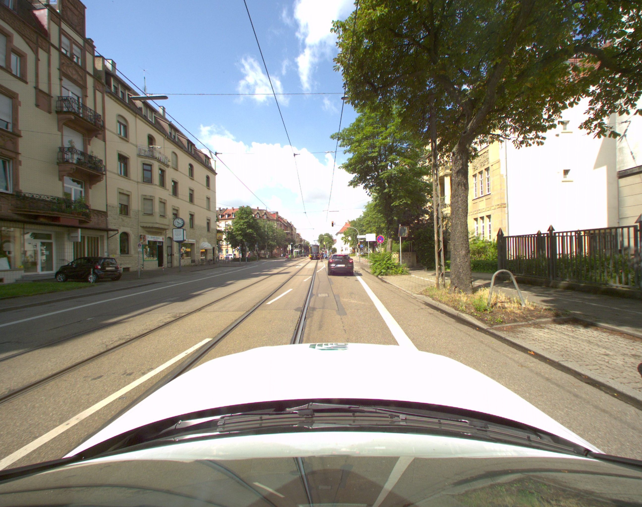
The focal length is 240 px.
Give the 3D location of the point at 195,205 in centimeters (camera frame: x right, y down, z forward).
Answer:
(-1853, -660, 3420)

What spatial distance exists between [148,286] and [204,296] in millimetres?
7424

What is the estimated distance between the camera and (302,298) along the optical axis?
26.6 feet

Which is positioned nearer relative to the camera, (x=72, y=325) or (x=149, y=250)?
(x=72, y=325)

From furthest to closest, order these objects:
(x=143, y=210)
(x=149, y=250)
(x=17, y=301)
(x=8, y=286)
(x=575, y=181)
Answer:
(x=149, y=250) → (x=143, y=210) → (x=575, y=181) → (x=8, y=286) → (x=17, y=301)

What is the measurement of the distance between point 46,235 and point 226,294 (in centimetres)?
1715

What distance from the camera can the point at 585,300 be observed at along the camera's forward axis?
6.46 meters

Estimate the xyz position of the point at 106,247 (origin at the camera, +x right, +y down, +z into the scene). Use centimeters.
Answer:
(-1795, -33, 1967)

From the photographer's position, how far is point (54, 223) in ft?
50.6

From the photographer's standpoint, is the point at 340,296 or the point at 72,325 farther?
the point at 340,296

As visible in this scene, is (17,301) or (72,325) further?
(17,301)

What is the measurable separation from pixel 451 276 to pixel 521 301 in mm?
2007

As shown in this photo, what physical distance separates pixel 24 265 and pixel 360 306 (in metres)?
20.3

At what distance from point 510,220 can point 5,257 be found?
3658 centimetres

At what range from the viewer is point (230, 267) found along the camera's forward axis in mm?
33003

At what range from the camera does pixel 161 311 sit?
22.4 ft

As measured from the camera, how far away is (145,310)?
6.86 meters

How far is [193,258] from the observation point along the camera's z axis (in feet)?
110

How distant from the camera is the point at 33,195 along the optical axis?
1474cm

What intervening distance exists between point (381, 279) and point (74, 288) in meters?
16.1

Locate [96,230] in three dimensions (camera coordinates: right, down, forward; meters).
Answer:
(-17.28, -1.64, 18.13)

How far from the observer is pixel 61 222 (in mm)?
15552

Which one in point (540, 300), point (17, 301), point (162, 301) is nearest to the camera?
point (540, 300)
